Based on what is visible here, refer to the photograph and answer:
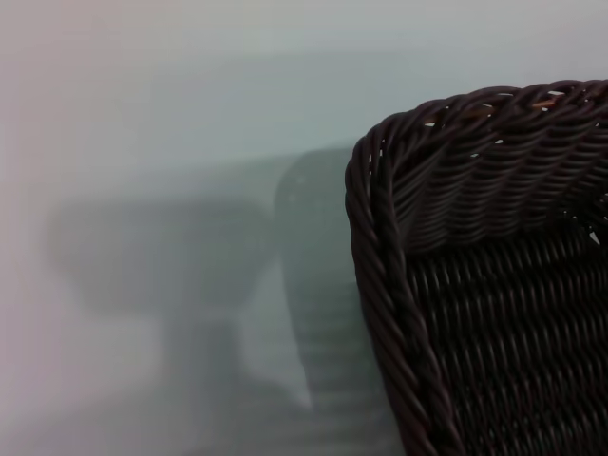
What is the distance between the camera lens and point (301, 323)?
32.3 cm

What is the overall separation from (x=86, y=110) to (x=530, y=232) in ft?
0.904

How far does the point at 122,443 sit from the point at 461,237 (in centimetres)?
21.3

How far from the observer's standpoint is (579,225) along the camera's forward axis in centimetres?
36.4

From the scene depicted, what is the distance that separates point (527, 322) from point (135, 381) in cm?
21.7

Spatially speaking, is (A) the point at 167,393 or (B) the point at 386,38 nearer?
(A) the point at 167,393

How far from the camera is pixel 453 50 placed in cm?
42.2

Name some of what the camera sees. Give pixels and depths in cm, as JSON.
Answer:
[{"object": "brown basket", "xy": [494, 267], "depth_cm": 34.2}]

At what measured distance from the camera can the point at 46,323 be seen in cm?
29.6

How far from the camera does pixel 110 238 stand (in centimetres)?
31.9

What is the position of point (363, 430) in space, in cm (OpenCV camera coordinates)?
(3.5, 10.7, 31.0)

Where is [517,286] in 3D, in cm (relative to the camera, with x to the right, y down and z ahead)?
(12.7, 3.2, 33.8)

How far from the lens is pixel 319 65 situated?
1.280 ft

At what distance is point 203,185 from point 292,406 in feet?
0.442

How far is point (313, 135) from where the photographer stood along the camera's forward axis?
0.370 metres

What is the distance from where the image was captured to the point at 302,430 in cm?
30.3
